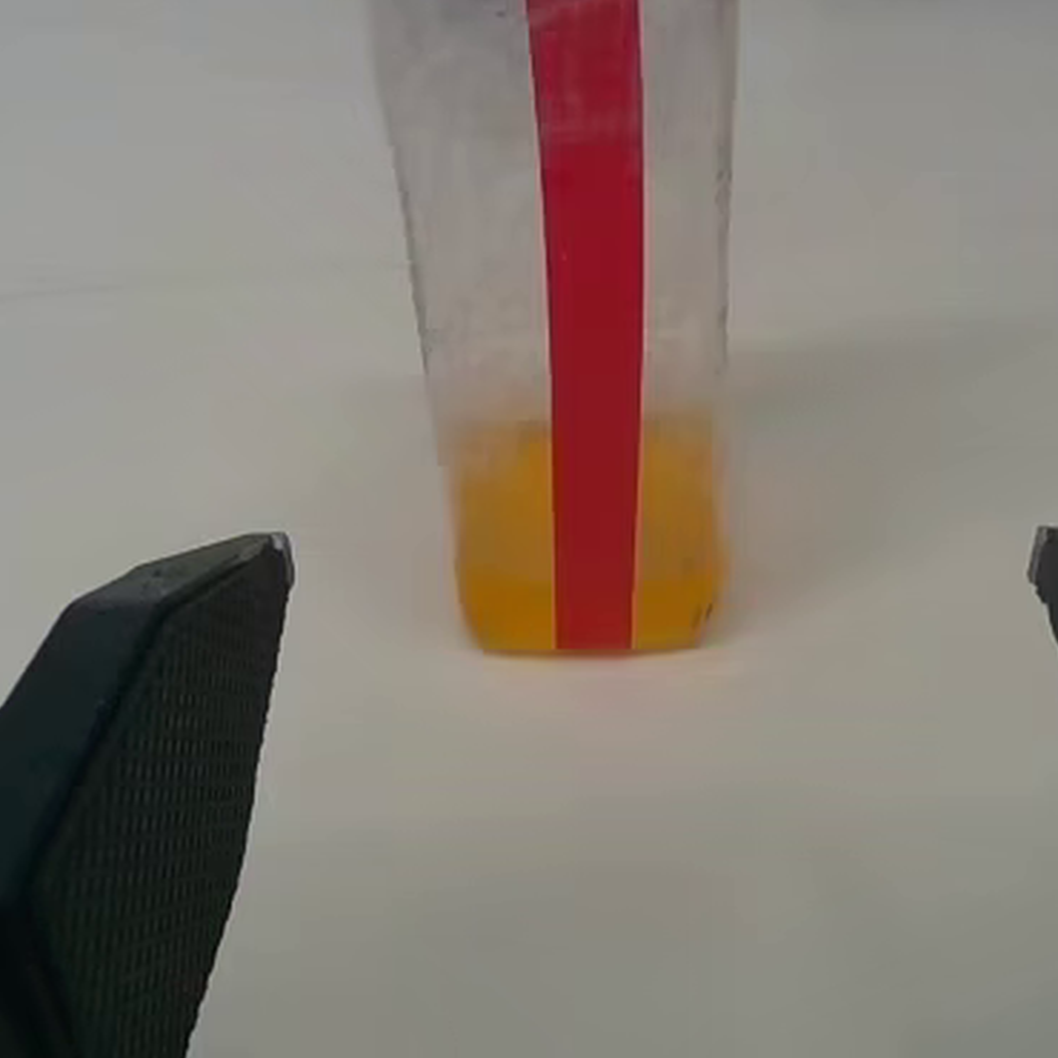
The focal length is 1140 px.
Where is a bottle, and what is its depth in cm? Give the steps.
Pixel: (570, 210)
Opposite edges: (404, 217), (727, 217)
Size in pixels = 727 - 404 = 323 px
Real size ≈ 4.4 cm
Distance = focal length * real size / size in pixels = 1140 * 4.4 / 323 = 15.5 cm
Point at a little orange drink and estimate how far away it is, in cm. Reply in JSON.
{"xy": [521, 567], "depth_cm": 17.6}
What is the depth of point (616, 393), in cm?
16.2
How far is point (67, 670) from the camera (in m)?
0.070
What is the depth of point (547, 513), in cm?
17.1
